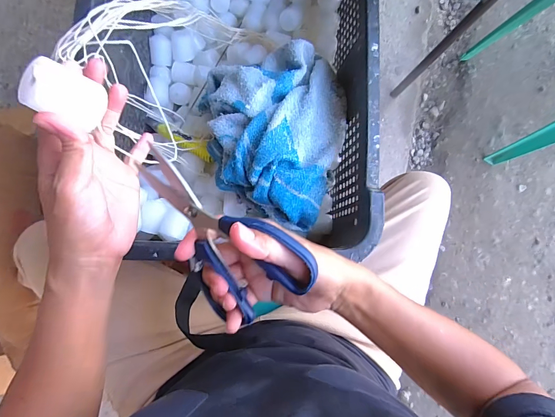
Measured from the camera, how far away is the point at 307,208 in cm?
44.3

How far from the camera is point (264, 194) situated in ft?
1.43

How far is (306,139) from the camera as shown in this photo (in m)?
0.44

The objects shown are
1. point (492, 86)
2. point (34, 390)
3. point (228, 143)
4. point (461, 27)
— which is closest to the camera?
point (34, 390)

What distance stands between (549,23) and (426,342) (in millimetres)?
1528

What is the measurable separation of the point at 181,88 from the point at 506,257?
108.7cm

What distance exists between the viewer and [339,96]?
480 millimetres

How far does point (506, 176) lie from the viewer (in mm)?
1059

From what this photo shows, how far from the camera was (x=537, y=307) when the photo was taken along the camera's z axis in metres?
1.01

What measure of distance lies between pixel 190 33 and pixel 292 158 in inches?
13.63

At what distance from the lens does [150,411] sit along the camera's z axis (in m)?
0.25

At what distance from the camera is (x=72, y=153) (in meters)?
0.23

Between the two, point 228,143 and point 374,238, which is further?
point 228,143

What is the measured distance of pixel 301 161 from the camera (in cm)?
43.5

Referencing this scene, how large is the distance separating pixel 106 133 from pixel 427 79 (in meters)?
1.11

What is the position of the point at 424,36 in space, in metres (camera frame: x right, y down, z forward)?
(0.517, -0.605, 1.126)

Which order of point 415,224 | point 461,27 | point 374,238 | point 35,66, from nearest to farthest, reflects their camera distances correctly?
point 35,66, point 374,238, point 415,224, point 461,27

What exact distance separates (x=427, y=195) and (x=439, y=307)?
63.7 cm

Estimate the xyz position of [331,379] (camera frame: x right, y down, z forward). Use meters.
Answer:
(0.041, 0.128, 0.243)

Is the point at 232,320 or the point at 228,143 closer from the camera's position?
the point at 232,320

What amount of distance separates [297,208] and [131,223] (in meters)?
0.21

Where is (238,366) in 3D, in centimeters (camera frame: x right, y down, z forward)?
(-3.3, 13.4, 28.1)

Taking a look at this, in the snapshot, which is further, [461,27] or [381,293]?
[461,27]
